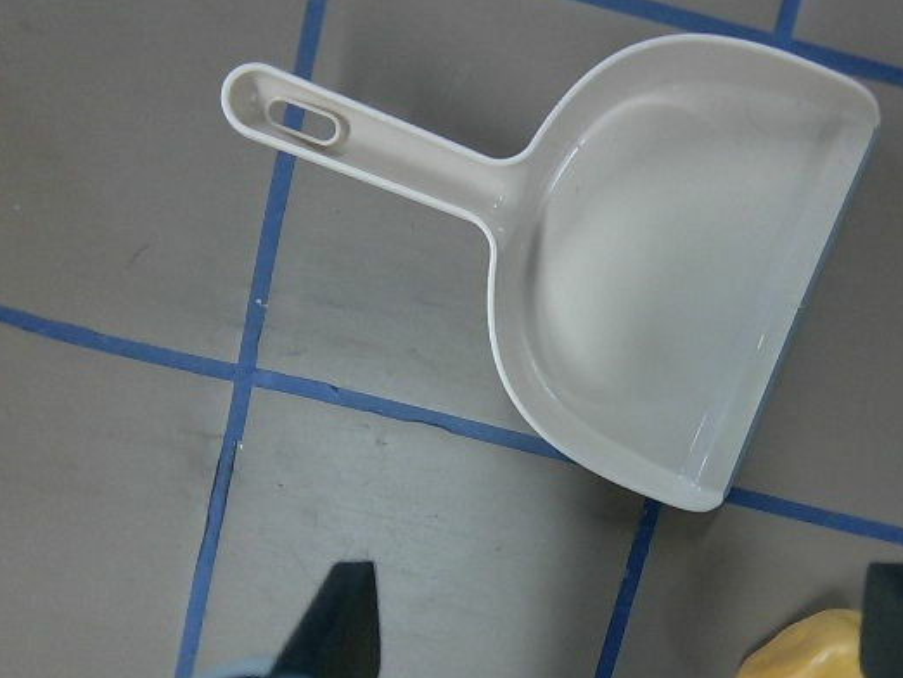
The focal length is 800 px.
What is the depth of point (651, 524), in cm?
46.0
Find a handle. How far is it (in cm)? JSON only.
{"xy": [277, 108], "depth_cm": 42.1}
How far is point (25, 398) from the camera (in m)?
0.430
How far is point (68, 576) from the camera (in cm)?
43.8
